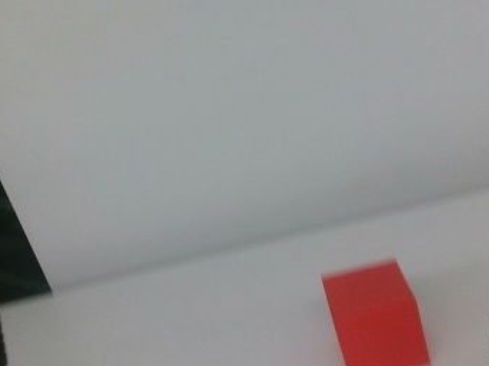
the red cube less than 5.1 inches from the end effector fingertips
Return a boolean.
false
